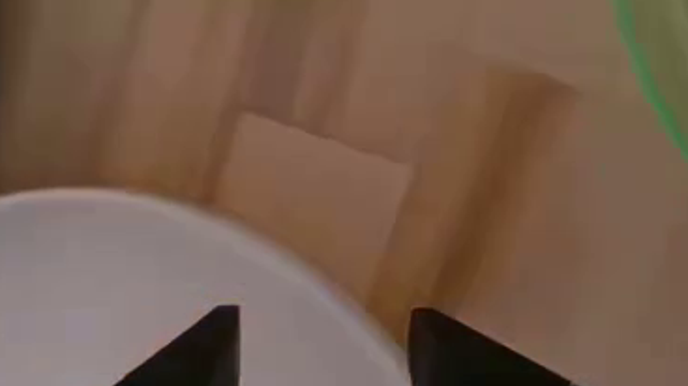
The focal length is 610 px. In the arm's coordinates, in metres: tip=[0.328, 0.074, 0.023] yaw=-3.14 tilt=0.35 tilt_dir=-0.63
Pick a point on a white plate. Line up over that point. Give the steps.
White plate: pixel (51, 343)
Going straight down, the gripper lands at: (366, 296)
Error right in the picture ~ -0.087 m
Error up in the picture ~ -0.019 m
Picture right, in the arm's axes = (cos(yaw), sin(yaw)) = (cos(-3.14), sin(-3.14)) = (-1.000, -0.002)
Picture up, in the arm's axes = (-sin(yaw), cos(yaw)) = (0.002, -1.000)
Move = error right * picture right + error up * picture up = -0.087 * (-1.000, -0.002) + (-0.019) * (0.002, -1.000) = (0.087, 0.019) m
Target = tip + move = (0.328, 0.074) + (0.087, 0.019) = (0.415, 0.093) m
Distance to move = sqrt(0.087**2 + 0.019**2) = 0.089 m
Already lined up (within 0.02 m)? 0.089 >= 0.02, so no
